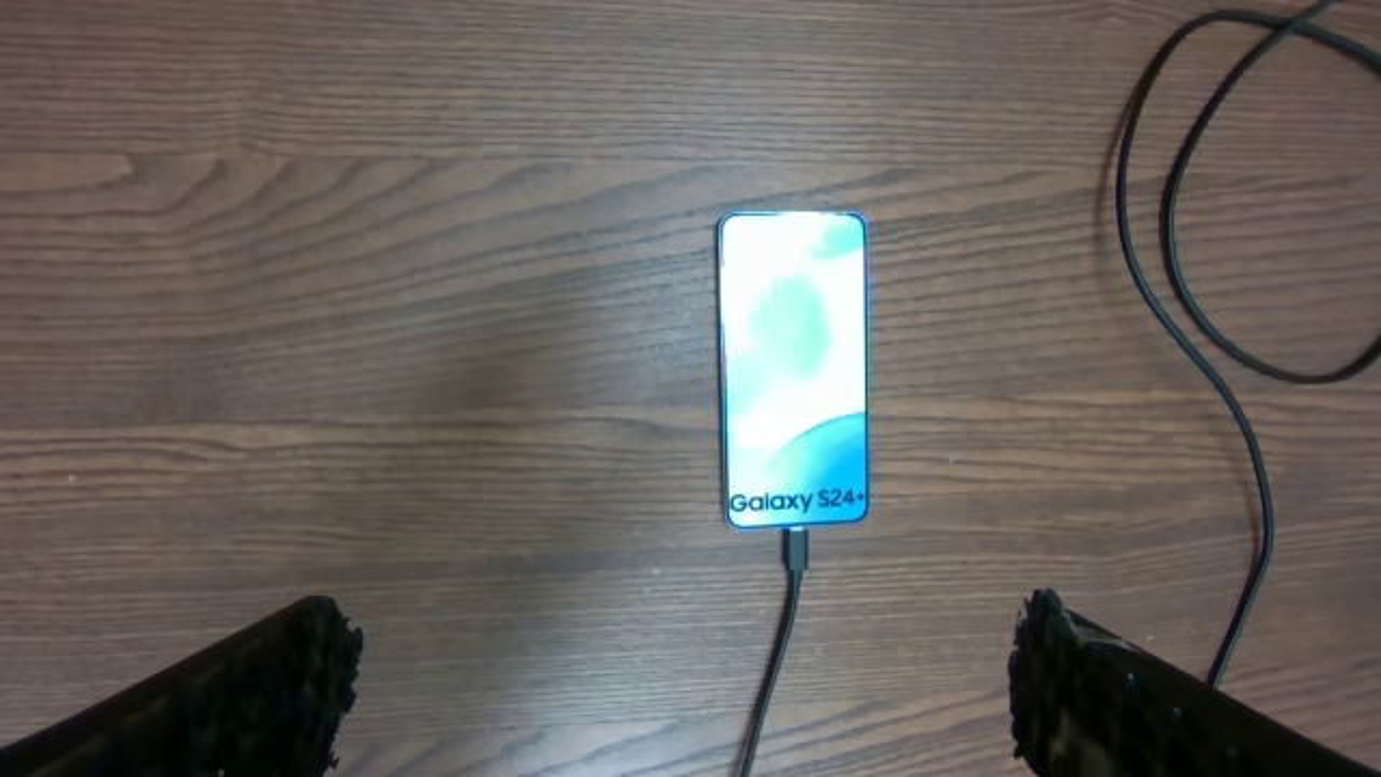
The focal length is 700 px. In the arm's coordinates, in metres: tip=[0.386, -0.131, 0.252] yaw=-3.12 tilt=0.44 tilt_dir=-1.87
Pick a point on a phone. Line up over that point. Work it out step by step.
Phone: pixel (792, 255)
Where the gripper would land: (612, 437)
Gap right in the picture ≈ 0.087 m
Gap up in the picture ≈ 0.092 m
Picture right, in the arm's axes = (cos(yaw), sin(yaw)) = (cos(-3.12), sin(-3.12)) = (-1.000, -0.022)
Picture up, in the arm's axes = (-sin(yaw), cos(yaw)) = (0.022, -1.000)
Move = gap right × picture right + gap up × picture up = 0.087 × (-1.000, -0.022) + 0.092 × (0.022, -1.000) = (-0.085, -0.094) m
Goal = tip + move = (0.386, -0.131) + (-0.085, -0.094) = (0.301, -0.225) m
Distance to move = √((-0.085)² + (-0.094)²) = 0.127 m
Already lined up (within 0.02 m)? 0.127 ≥ 0.02, so no
